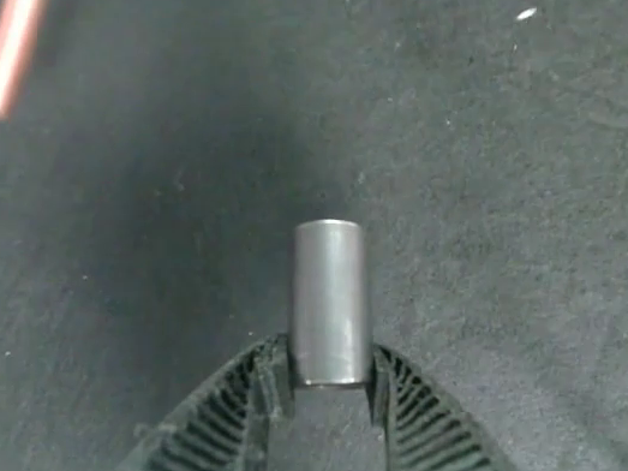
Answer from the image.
[request] If you spun the picture half a turn, which of the blurred reddish bar at (9, 54) or the dark grey sleeve at (326, 297) would sit lower in the frame? Return JSON.
[reply] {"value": "the blurred reddish bar"}
[request] Listing the blurred reddish bar at (9, 54) and the dark grey sleeve at (326, 297) by position from left to right, someone accidentally reversed the order. Which ended up first, the blurred reddish bar at (9, 54) or the dark grey sleeve at (326, 297)? Return JSON.
[reply] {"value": "the dark grey sleeve"}
[request] After mirroring the image left-to-right, would the blurred reddish bar at (9, 54) sit to the right or left of the dark grey sleeve at (326, 297)? Return JSON.
[reply] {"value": "right"}
[request] Suppose the image is rotated 180 degrees. Which of the blurred reddish bar at (9, 54) or the dark grey sleeve at (326, 297) would end up nearer the top edge? Return JSON.
[reply] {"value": "the dark grey sleeve"}
[request] Suppose both were swapped for identical balls at the same spots. Which ball would appear larger, the dark grey sleeve at (326, 297) or the blurred reddish bar at (9, 54)? Return JSON.
[reply] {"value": "the dark grey sleeve"}
